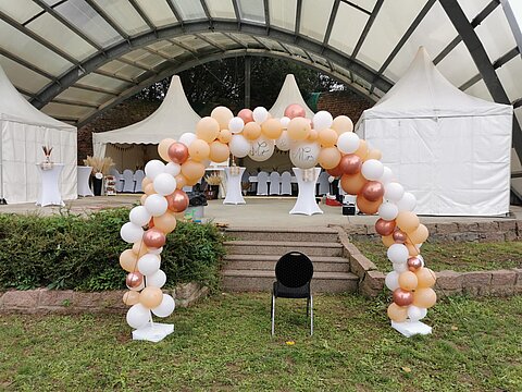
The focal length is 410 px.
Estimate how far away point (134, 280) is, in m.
3.259
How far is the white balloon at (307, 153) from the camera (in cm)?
331.8
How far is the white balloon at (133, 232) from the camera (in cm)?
325.0
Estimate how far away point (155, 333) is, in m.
3.234
